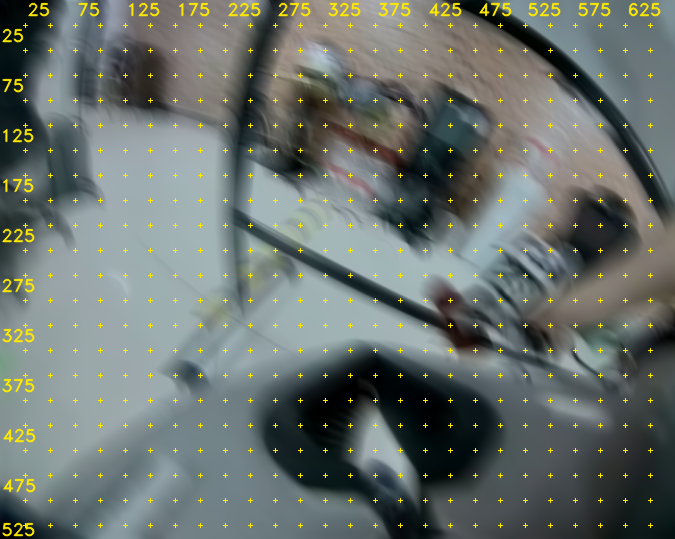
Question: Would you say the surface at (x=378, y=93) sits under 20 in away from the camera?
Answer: No.

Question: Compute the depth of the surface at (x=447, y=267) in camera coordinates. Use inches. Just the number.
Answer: 49.3

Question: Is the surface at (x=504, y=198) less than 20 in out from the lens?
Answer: No.

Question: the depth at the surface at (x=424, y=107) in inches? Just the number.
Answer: 45.2

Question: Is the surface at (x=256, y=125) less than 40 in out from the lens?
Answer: No.

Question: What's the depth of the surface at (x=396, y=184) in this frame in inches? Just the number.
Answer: 48.3

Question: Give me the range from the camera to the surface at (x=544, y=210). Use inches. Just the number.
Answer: 45.3

